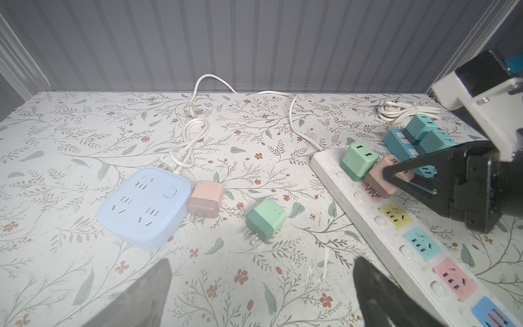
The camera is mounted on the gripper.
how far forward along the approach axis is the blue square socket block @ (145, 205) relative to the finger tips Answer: About 13.7 cm, forward only.
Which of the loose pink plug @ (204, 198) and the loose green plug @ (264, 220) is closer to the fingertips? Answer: The answer is the loose green plug.
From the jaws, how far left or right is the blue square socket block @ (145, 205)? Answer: About 15.4 cm to the left, I think.
